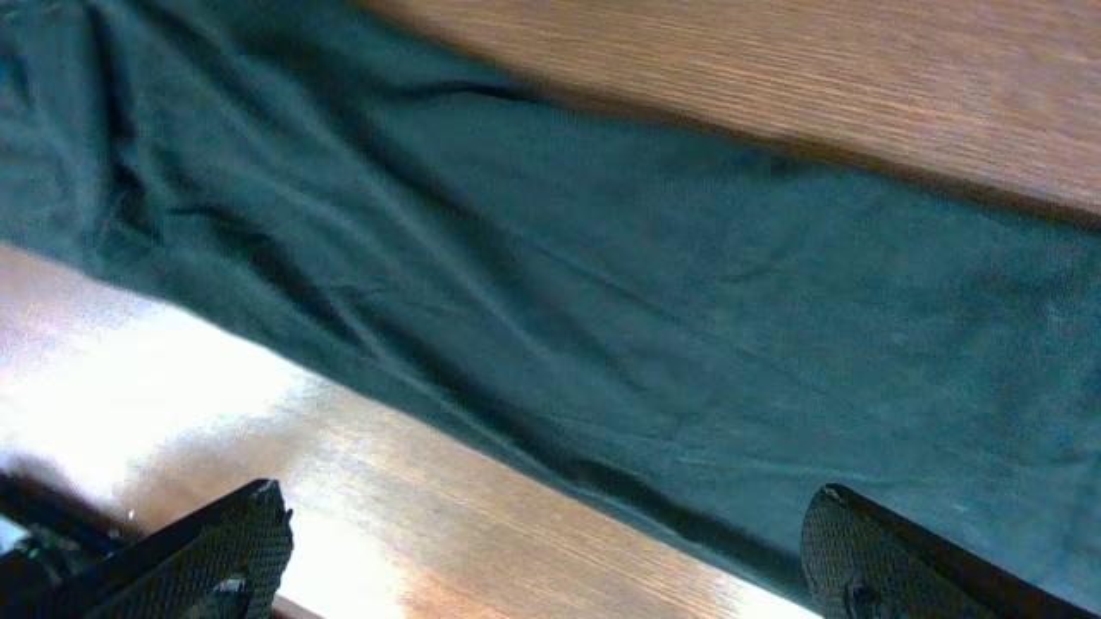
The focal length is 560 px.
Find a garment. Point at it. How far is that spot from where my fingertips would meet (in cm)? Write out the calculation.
Where the fingertips would meet: pixel (544, 512), depth ≈ 9.5 cm
Garment: pixel (602, 258), depth ≈ 25.3 cm
Forward = object depth - fingertip depth = 25.3 - 9.5 = 15.8 cm
Right of the fingertips ≈ 2.6 cm
Down from the fingertips ≈ -5.7 cm
Total distance = √(forward² + right² + down²) = √(15.8² + 2.6² + (-5.7)²) = 17.0 cm
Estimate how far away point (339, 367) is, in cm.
31.4
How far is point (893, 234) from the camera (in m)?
0.21
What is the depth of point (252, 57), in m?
0.28
